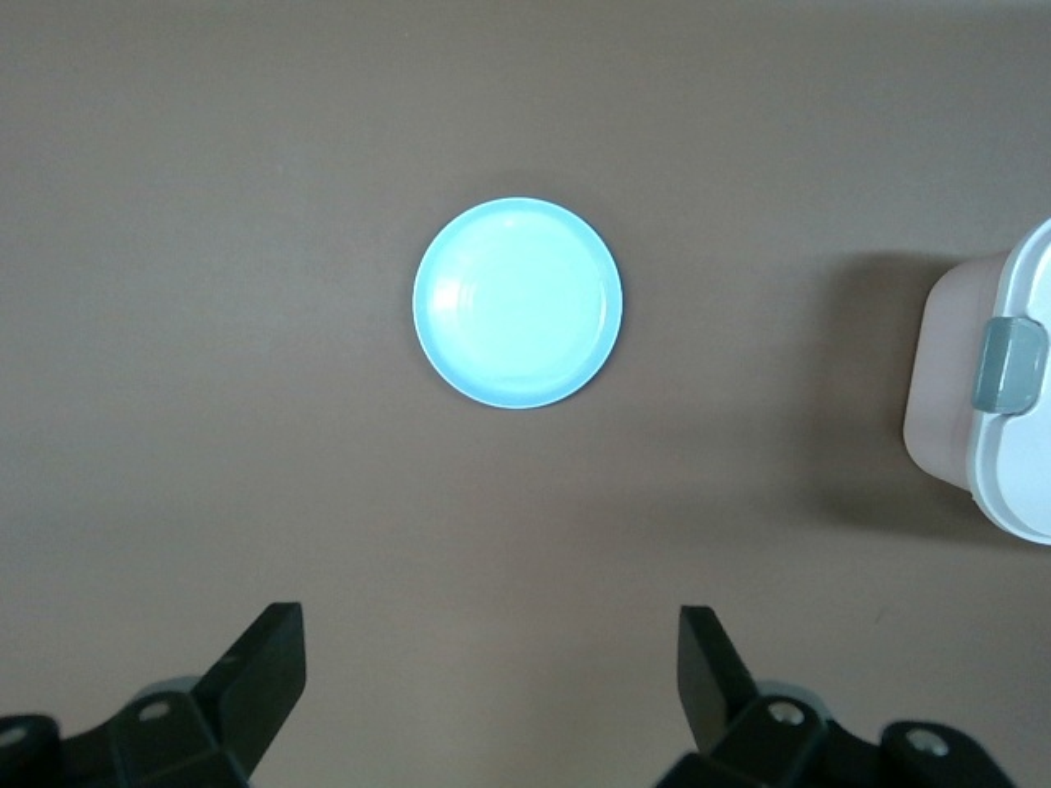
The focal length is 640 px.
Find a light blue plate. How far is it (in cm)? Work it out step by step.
Location: (516, 301)
Opposite edges: (517, 197), (517, 407)
Size in pixels = 407 - 197 = 210 px
True size ≈ 18.6 cm
Distance = focal length × true size / size in pixels = 640 × 18.6 / 210 = 56.7 cm
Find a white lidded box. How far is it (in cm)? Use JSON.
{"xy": [1005, 396], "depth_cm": 42.8}
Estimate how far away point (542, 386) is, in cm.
58.0
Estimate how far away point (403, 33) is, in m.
0.56
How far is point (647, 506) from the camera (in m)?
0.60
